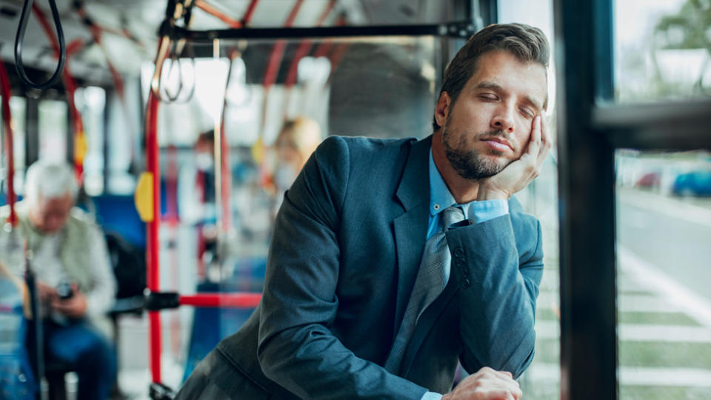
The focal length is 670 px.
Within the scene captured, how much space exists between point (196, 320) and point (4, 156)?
5.19 ft

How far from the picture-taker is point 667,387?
117 centimetres

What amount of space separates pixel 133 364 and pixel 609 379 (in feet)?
13.5

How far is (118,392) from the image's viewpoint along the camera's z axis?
4.10 metres

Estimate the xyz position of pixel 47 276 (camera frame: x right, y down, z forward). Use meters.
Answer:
(-1.54, 0.38, 3.35)

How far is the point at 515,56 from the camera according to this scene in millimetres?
1031

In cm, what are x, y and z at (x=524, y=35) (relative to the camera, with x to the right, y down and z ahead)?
(26, -26, 104)

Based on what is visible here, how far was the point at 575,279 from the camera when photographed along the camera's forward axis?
0.91 metres

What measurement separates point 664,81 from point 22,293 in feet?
8.62

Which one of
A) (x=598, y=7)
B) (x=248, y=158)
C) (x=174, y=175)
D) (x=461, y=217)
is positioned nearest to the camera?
(x=598, y=7)

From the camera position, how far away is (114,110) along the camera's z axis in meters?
5.26

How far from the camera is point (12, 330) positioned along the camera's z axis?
8.98 feet

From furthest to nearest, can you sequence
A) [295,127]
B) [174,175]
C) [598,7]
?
[174,175] > [295,127] > [598,7]

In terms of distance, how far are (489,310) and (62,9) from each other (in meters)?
2.75

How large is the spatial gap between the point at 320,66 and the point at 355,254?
4.34 feet

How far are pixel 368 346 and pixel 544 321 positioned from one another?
36 cm

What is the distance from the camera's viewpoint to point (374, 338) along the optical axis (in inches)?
46.3

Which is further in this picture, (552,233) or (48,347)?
(48,347)

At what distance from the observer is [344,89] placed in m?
2.00

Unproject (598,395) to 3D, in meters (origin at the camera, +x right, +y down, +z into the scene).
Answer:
(0.34, 0.27, 0.93)

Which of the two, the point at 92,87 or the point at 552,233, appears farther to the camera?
the point at 92,87

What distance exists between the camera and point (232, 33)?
69.7 inches

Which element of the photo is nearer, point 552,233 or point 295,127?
point 552,233
